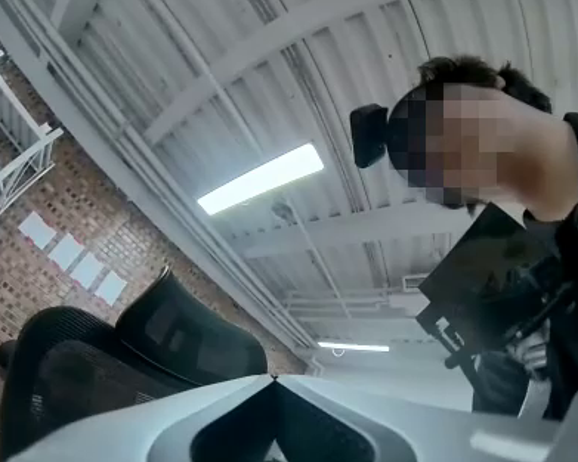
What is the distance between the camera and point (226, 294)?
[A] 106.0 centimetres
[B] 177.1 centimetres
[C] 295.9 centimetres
[C] 295.9 centimetres
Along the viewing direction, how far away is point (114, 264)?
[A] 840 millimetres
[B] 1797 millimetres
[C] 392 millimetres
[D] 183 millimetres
[B] 1797 millimetres
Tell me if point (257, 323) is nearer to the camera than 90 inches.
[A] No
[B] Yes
[A] No
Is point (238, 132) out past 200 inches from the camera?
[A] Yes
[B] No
[B] No
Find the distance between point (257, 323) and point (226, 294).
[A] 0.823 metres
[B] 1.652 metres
[A] 0.823 metres
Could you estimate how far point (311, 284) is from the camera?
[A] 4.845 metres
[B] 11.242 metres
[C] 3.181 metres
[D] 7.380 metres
[C] 3.181 metres
